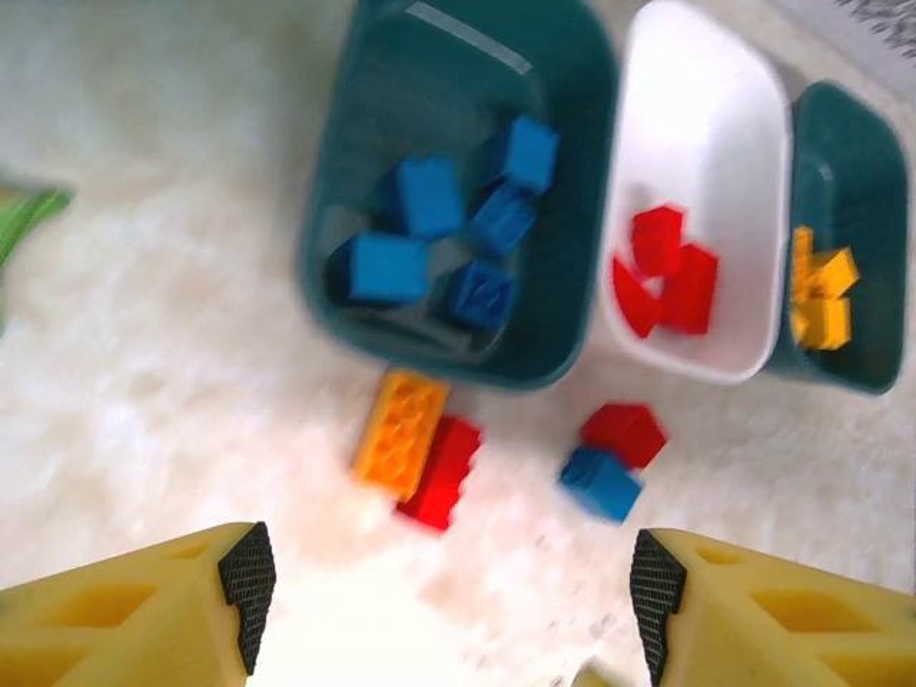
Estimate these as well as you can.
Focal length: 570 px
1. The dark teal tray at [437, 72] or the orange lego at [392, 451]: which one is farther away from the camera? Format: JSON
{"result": "dark teal tray"}
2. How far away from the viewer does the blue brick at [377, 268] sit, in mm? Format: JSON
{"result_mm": 294}
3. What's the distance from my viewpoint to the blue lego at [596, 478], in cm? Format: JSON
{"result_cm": 35.6}
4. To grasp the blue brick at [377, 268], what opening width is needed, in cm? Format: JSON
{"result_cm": 3.6}
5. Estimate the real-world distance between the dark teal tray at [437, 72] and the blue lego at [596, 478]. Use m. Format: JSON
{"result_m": 0.276}
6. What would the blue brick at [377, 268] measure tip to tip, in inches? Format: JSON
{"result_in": 2.1}
